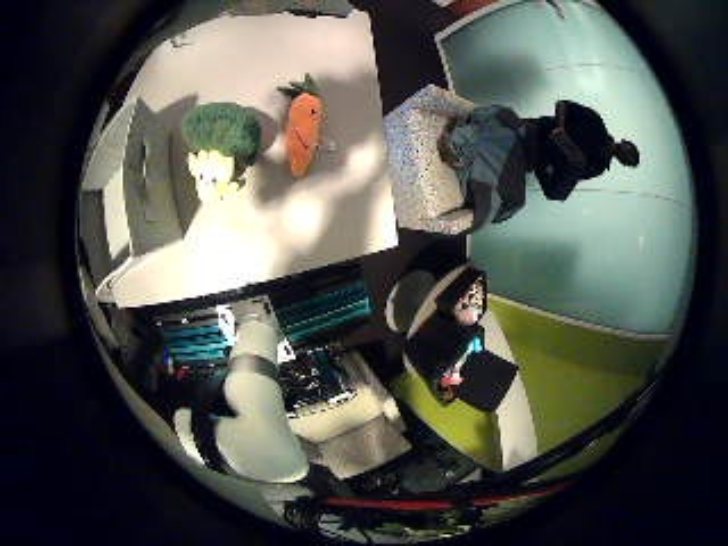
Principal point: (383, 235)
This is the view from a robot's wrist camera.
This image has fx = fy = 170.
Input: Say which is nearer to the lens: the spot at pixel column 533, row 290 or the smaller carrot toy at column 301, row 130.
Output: smaller carrot toy at column 301, row 130
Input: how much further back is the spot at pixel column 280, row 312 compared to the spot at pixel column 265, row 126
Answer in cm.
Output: 8.1
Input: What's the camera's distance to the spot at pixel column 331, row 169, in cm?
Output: 32.9
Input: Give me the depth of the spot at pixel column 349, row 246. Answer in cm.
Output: 36.6
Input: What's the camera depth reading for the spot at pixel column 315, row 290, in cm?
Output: 37.2
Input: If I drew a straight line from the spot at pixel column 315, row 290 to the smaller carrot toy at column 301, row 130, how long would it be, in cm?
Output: 33.6
